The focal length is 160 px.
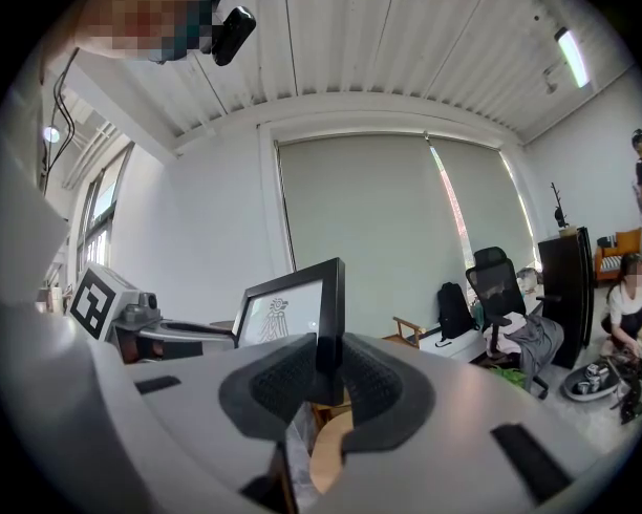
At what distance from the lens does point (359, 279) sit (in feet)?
4.388

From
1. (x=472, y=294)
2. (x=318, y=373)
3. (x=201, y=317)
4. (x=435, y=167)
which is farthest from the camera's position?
(x=435, y=167)

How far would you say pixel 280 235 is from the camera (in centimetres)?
115.6

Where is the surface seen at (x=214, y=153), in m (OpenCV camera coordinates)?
(-1.082, -1.035, 1.273)

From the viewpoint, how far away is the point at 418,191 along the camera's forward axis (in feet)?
4.707

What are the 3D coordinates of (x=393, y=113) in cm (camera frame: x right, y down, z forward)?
(79.6, -160.8, 130.9)

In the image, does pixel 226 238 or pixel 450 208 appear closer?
pixel 226 238

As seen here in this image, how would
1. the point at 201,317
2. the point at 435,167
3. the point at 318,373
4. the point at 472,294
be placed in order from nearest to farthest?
1. the point at 318,373
2. the point at 201,317
3. the point at 472,294
4. the point at 435,167

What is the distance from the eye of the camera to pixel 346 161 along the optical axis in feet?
4.788

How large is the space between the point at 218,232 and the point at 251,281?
501 millimetres

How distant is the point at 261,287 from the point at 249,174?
4.662 feet

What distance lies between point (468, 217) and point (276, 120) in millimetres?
2372

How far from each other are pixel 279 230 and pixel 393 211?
3.497ft

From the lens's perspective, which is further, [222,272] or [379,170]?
[379,170]

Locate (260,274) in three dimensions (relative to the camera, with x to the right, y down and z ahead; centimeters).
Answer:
(-44.4, 12.7, 113.0)

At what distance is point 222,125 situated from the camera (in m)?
1.206

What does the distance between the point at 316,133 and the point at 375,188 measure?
88.5cm

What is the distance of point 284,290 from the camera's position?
0.147 metres

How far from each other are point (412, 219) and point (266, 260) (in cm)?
138.2

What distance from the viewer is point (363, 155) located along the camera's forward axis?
4.821 ft

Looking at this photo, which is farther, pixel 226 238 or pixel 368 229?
pixel 368 229

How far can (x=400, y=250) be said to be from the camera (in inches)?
53.86

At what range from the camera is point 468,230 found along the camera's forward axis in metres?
1.379
